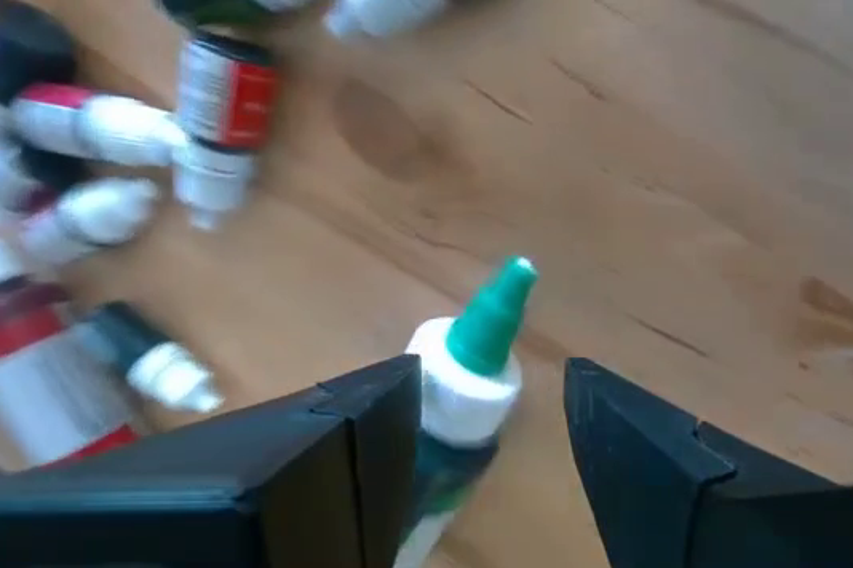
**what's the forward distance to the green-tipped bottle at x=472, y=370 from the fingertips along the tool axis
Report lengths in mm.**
8

